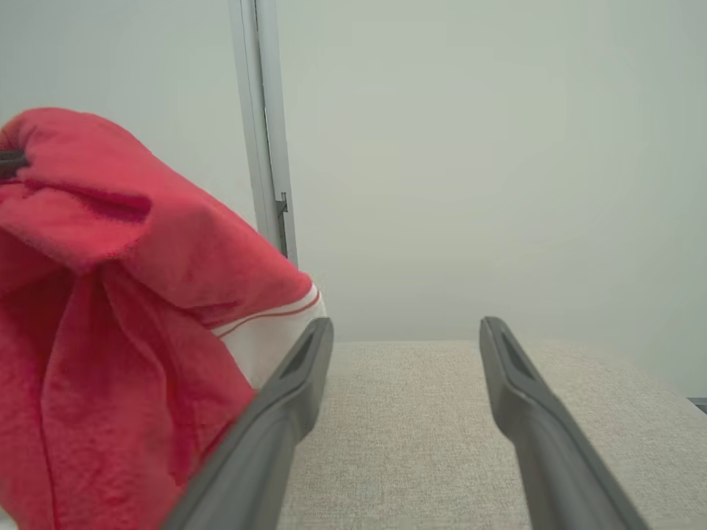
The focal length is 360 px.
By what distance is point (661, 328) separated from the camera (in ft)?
2.244

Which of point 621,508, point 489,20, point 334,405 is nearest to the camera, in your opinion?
point 621,508

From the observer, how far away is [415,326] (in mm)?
742

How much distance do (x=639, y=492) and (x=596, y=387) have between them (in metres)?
0.128

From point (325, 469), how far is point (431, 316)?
0.521m

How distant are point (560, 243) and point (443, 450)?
55.8cm

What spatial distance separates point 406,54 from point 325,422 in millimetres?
579

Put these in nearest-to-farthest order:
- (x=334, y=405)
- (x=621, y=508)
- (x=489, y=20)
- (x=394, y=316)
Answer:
1. (x=621, y=508)
2. (x=334, y=405)
3. (x=489, y=20)
4. (x=394, y=316)

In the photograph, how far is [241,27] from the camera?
63.4cm

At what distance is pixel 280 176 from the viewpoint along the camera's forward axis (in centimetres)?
68.8

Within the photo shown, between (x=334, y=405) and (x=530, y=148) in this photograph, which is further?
(x=530, y=148)

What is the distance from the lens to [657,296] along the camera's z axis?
26.27 inches

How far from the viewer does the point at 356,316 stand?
0.747 metres

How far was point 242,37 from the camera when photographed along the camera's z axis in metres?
0.638

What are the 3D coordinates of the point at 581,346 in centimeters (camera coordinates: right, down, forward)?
(27.9, 9.9, 40.9)

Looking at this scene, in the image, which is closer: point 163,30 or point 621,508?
point 621,508

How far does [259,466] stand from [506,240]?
68.8cm

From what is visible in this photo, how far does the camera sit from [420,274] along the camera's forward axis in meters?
0.709

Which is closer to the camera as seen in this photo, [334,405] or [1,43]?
[334,405]

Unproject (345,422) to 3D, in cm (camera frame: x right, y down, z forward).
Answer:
(-0.7, 12.8, 28.8)

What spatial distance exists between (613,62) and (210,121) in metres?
0.689

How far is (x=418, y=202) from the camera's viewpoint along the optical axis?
672 millimetres

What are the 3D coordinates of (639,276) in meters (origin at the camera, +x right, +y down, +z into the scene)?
(0.572, 0.020, 0.660)
